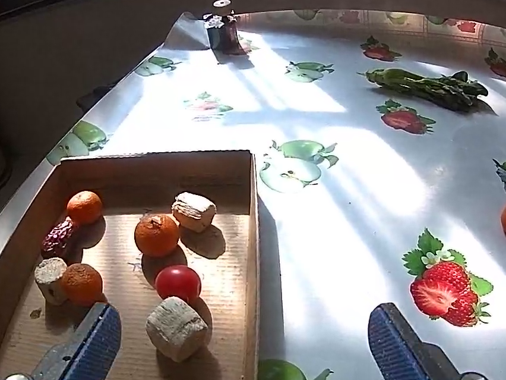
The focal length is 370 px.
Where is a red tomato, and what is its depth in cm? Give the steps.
Pixel: (176, 280)
Edges: (156, 279), (201, 286)
Size in the image = √((201 − 156)² + (286 − 279)²) = 46 px
True size ≈ 3.1 cm
Distance = focal length × true size ÷ size in the image = 370 × 3.1 ÷ 46 = 24.9 cm
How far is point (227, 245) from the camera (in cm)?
29.2
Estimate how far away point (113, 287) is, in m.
0.264
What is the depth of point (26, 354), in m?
0.221
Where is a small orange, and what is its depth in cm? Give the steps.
Pixel: (156, 232)
Edges: (134, 235), (179, 235)
Size in the image = 179 − 134 = 45 px
True size ≈ 3.5 cm
Distance = focal length × true size ÷ size in the image = 370 × 3.5 ÷ 45 = 28.8 cm
